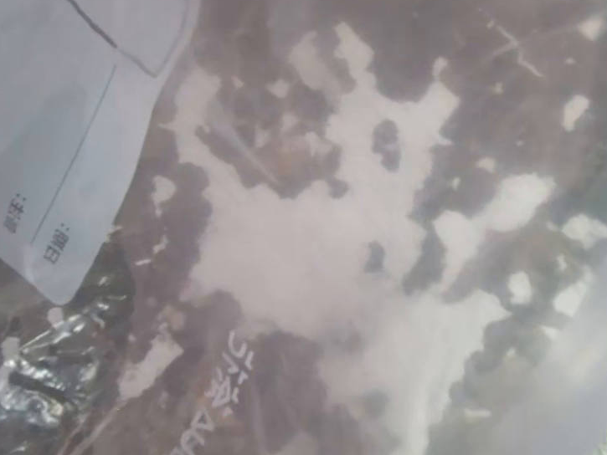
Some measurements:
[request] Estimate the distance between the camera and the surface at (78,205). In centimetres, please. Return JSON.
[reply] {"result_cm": 19.3}
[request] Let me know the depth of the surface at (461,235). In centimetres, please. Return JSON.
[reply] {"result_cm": 17.0}
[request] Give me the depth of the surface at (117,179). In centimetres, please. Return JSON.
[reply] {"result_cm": 19.1}
